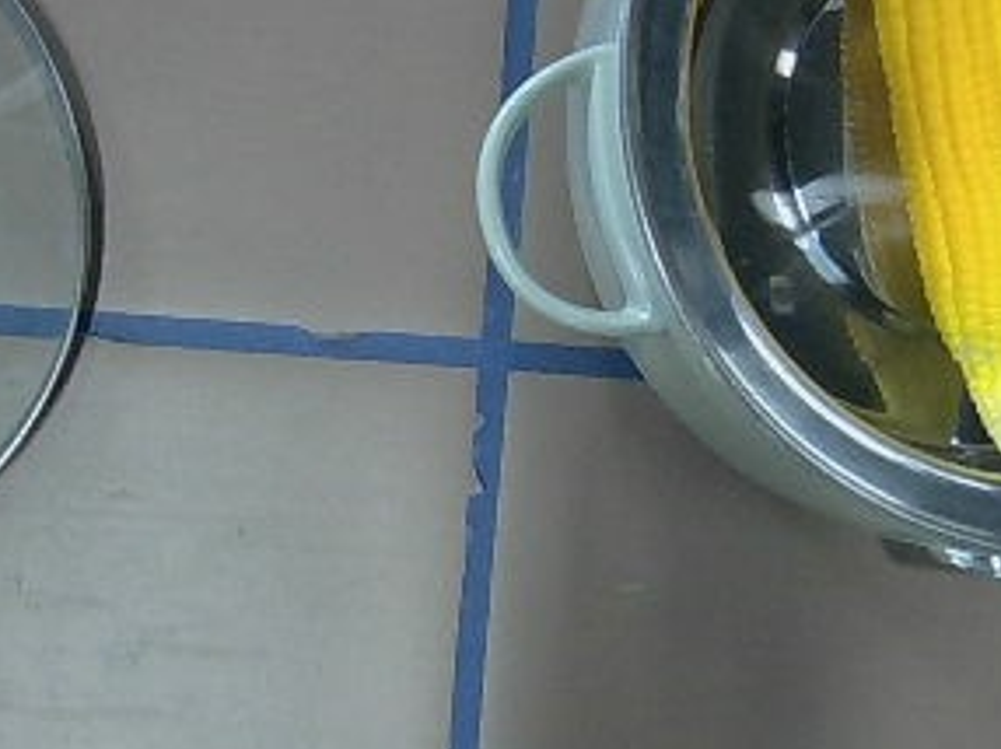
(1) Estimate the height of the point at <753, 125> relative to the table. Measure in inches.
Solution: 1.8 inches
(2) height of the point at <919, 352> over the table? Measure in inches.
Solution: 1.6 inches
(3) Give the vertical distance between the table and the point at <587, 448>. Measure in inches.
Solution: 0.0 inches
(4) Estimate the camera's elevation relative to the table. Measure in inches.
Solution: 20.8 inches
